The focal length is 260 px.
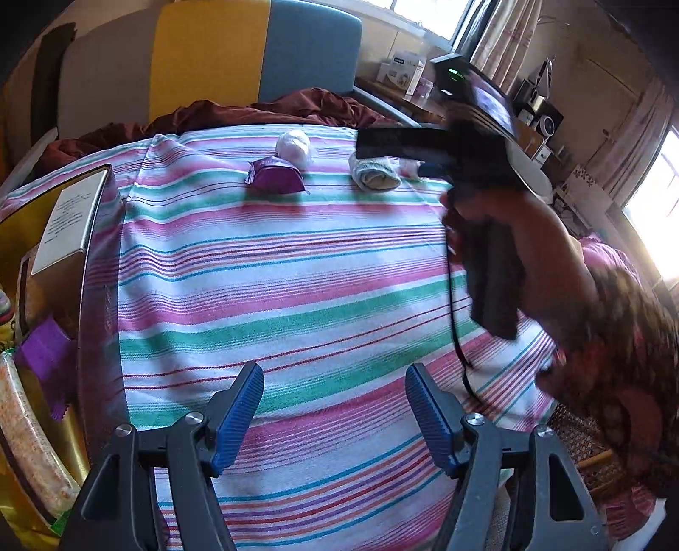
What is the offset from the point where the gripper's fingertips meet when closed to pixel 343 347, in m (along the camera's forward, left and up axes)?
(0.038, -0.007, 0.002)

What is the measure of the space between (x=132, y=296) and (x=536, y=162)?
2.52m

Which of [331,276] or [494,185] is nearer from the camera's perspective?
[494,185]

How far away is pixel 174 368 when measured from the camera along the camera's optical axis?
13.0 cm

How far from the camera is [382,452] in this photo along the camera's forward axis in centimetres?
13.2

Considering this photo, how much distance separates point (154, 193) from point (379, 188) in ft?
0.85

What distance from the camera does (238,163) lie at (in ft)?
0.88

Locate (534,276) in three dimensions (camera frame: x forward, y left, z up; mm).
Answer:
(129, -126, 13)

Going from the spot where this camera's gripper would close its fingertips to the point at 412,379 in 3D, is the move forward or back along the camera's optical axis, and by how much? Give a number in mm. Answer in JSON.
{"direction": "back", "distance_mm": 22}

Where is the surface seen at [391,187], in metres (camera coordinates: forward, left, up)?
(0.292, -0.070, 0.133)

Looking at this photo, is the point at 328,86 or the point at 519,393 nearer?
the point at 519,393

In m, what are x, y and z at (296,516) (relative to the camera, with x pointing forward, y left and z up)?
(0.101, 0.020, -0.116)

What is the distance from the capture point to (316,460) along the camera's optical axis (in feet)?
0.40

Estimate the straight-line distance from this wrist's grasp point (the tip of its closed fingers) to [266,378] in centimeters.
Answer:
4.3

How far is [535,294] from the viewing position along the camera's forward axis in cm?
13.2

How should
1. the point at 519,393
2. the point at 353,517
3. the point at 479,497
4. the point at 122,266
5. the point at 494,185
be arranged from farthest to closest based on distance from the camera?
the point at 519,393 → the point at 122,266 → the point at 494,185 → the point at 353,517 → the point at 479,497

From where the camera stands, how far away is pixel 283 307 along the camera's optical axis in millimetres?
175

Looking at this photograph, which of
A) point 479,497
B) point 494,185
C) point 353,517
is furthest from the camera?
point 494,185

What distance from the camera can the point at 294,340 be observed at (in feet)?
0.53

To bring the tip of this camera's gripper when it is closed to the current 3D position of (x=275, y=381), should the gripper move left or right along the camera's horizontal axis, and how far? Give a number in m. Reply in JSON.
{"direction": "left", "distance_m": 0.033}

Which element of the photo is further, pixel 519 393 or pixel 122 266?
pixel 519 393

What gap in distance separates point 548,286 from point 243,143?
37.8 cm

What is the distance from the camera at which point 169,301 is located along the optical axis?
15.1cm

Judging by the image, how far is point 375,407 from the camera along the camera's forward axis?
14.9 centimetres

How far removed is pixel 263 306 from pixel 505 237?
0.544 feet

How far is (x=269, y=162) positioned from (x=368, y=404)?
22.8 centimetres

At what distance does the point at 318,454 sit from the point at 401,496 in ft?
0.19
